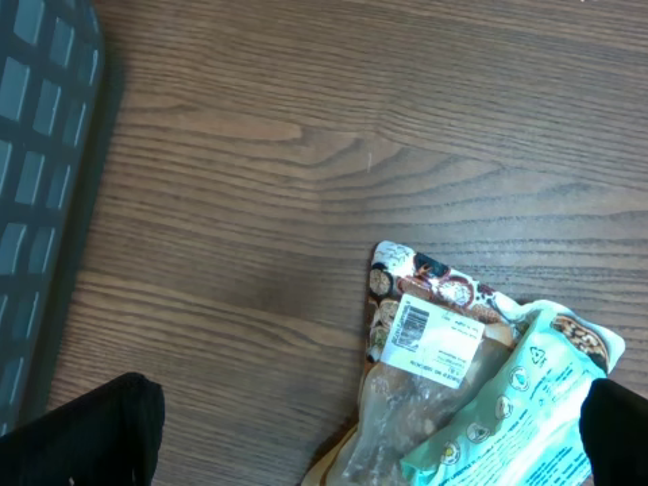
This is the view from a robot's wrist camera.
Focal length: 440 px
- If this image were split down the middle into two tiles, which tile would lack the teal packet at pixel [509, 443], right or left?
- Left
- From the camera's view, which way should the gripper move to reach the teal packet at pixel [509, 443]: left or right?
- Right
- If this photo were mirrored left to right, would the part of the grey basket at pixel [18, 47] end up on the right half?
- Yes
